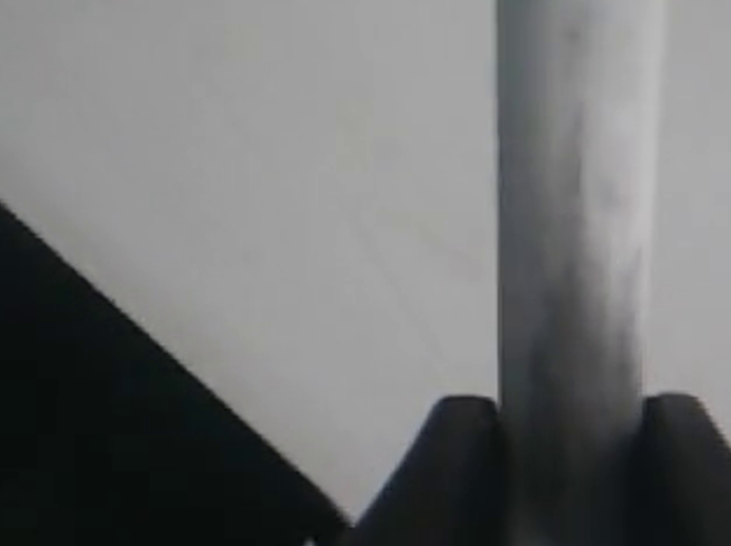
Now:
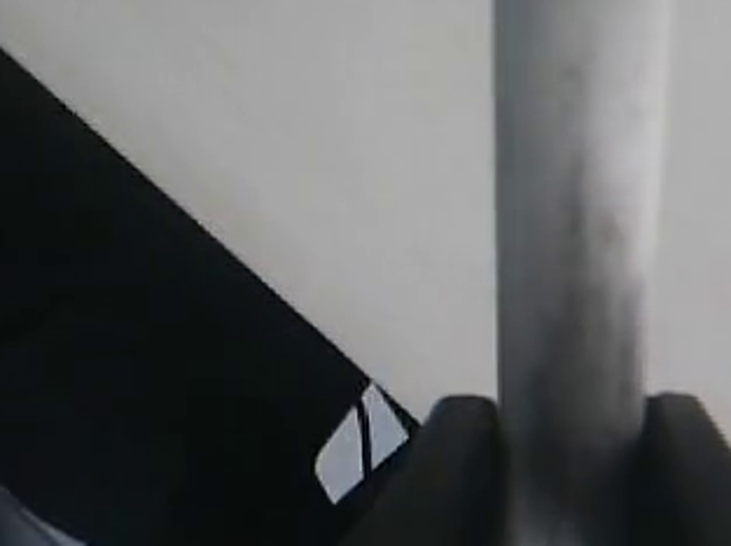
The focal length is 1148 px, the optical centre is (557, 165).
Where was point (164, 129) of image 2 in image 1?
[149, 282]
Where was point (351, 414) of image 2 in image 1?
out of view
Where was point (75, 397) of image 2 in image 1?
out of view
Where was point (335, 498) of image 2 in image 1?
out of view
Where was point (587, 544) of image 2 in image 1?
moved
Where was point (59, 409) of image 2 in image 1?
out of view
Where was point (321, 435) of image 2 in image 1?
out of view
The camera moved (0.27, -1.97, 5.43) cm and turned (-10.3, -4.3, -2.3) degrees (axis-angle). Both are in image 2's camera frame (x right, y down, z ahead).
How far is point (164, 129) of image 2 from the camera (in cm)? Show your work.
Match in image 1: (149, 282)
Lens distortion: small
With the camera's turn undone = (149, 282) rotated by (10.3, 4.3, 2.3) degrees = (244, 60)
Shift in x = 244 - 164 = 80 px
Pixels from centre = 244 - 557 = -313 px
Depth = (focal length * move right - pixels from centre * move ahead) / shift = (1148 * 0.27 - (-313) * 5.43) / 80 = (309.96 - (-1699.59)) / 80 = 2009.55 / 80 = 25.1 cm
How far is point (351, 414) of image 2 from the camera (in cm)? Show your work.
Match in image 1: out of view, so can't triangulate
Depth ~ 45.5 cm
